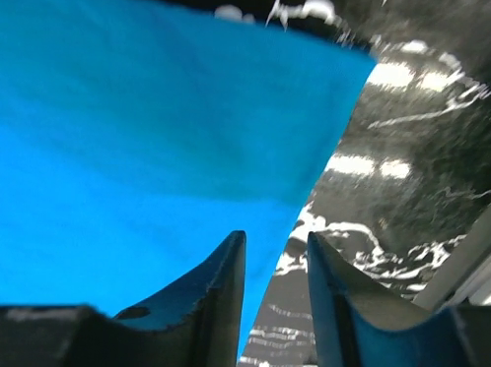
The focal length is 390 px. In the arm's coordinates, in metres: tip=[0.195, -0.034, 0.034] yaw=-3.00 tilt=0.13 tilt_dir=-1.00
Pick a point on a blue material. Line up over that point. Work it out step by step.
Blue material: pixel (136, 128)
Where the gripper would land: (279, 195)
Offset right in the picture ≈ -0.054 m
Offset up in the picture ≈ 0.035 m
Picture right, in the arm's axes = (cos(yaw), sin(yaw)) = (cos(-3.00), sin(-3.00)) = (-0.990, -0.141)
Picture up, in the arm's axes = (-sin(yaw), cos(yaw)) = (0.141, -0.990)
Move = offset right × picture right + offset up × picture up = -0.054 × (-0.990, -0.141) + 0.035 × (0.141, -0.990) = (0.058, -0.027) m
Goal = tip + move = (0.195, -0.034) + (0.058, -0.027) = (0.253, -0.061) m
Distance to move = √(0.058² + (-0.027)²) = 0.064 m
Lined up before moving (within 0.02 m)? 0.064 ≥ 0.02, so no
